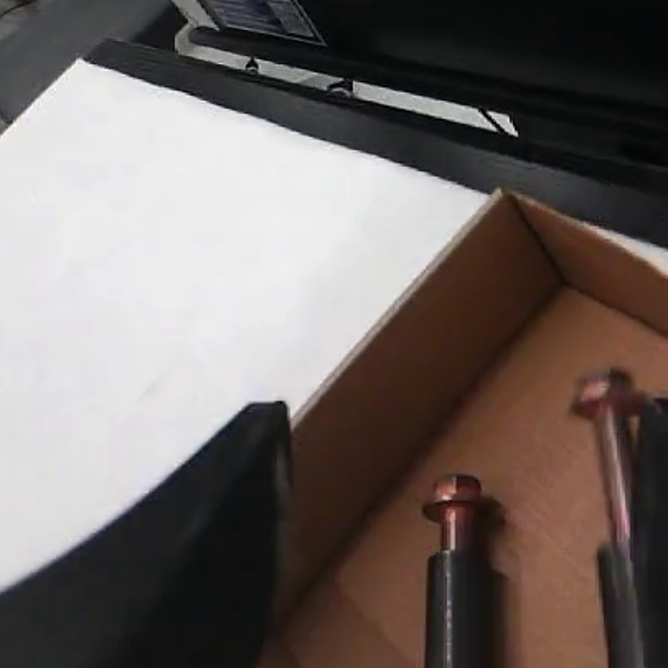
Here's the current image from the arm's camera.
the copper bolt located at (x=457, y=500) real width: 1.5 cm.
